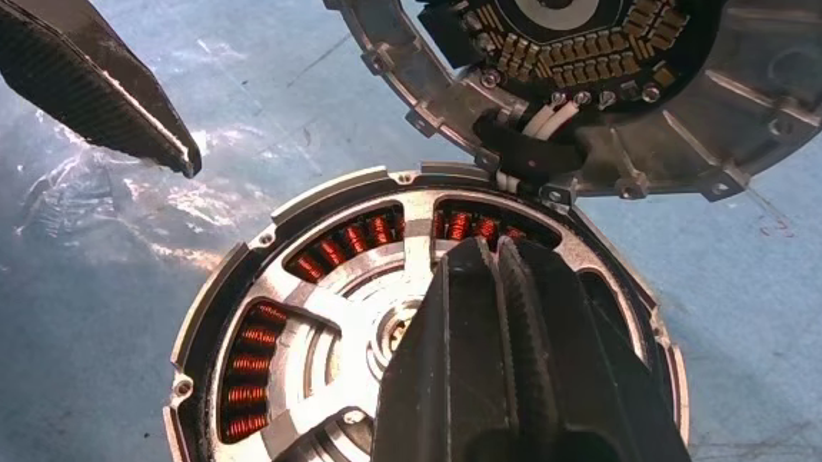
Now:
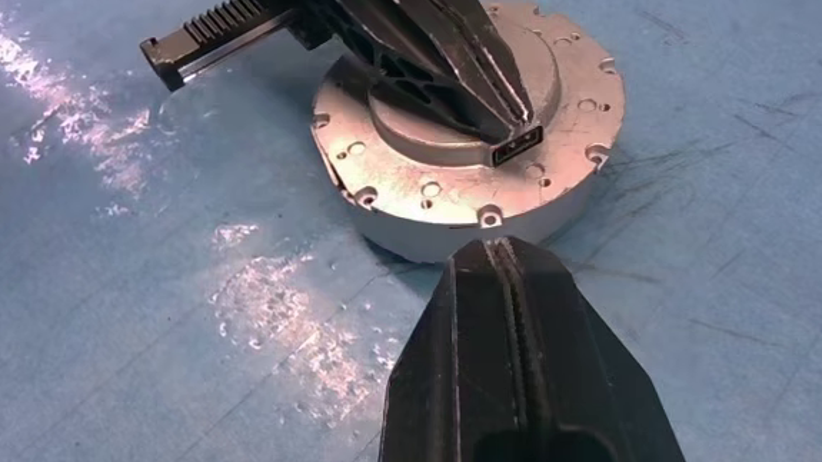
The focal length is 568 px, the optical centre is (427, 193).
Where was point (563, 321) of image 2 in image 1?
on the gripper
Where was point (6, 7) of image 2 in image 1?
out of view
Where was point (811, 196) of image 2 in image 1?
out of view
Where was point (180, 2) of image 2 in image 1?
hidden
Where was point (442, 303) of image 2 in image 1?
on the gripper
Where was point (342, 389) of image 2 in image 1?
out of view
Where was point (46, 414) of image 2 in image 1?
out of view
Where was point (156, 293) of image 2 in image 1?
out of view
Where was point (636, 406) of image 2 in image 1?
on the gripper
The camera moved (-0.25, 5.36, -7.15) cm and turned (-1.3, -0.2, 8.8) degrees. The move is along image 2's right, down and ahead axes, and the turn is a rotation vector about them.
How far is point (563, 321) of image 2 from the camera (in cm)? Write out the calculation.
Match in image 1: it moves with the camera, so can't triangulate
Estimated depth ≈ 7.2 cm
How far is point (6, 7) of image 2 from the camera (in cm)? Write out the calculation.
Match in image 1: out of view, so can't triangulate
Estimated depth ≈ 30.7 cm
